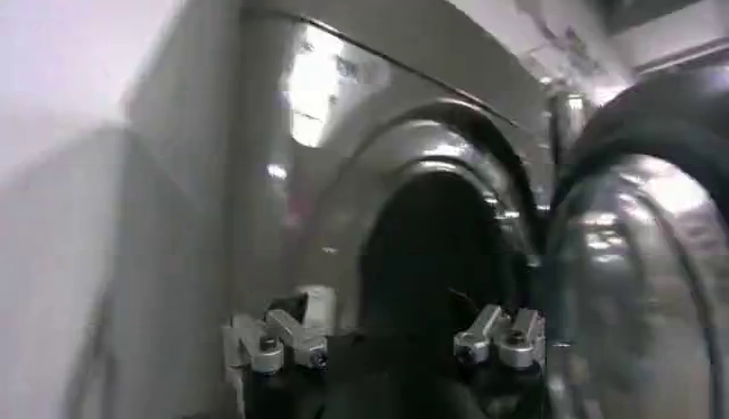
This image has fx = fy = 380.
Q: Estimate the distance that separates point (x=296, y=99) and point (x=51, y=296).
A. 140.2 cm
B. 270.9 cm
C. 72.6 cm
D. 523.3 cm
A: C.
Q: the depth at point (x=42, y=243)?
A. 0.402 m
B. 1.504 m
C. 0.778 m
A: C.
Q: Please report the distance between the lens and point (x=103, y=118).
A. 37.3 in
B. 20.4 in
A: A.
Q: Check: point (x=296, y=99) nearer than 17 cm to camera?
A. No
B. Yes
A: A.
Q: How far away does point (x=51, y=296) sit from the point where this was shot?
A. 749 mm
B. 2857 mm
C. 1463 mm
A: A.
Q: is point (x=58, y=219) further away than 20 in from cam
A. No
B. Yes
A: B.
